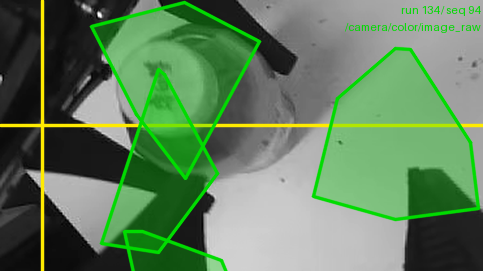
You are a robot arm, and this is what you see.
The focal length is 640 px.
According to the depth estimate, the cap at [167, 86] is 20 cm from the camera.
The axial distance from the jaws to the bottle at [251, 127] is 10 cm.
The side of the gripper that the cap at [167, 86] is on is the left.
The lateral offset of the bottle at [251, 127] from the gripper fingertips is 2 cm to the left.
